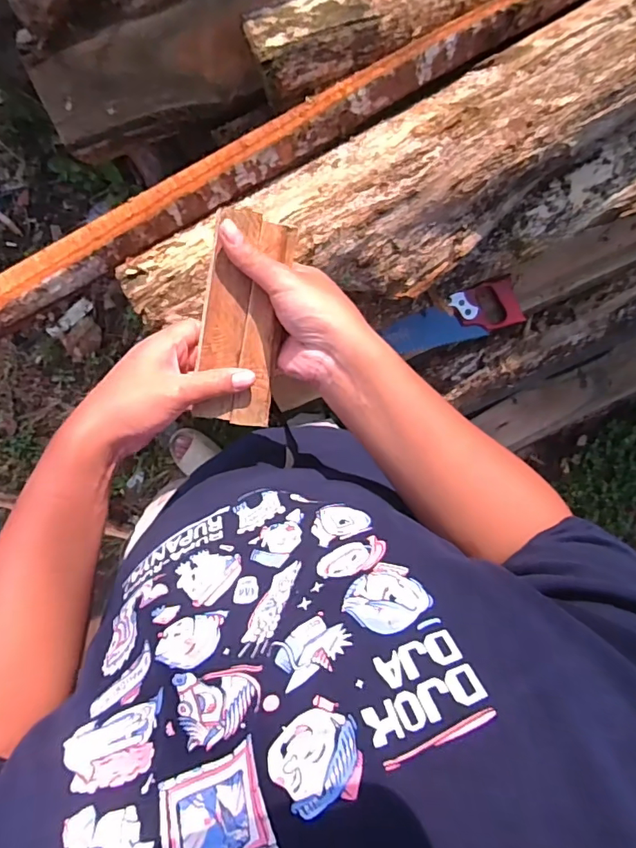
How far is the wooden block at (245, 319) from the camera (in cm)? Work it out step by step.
Edge pixels: (259, 213), (229, 422)
Actual size ≈ 17.9 cm
Size in pixels = √((259 − 229)² + (422 − 213)²) = 211 px
Focal length ≈ 500 px
Distance from the camera = focal length × actual size ÷ size in pixels = 500 × 17.9 ÷ 211 = 42.4 cm
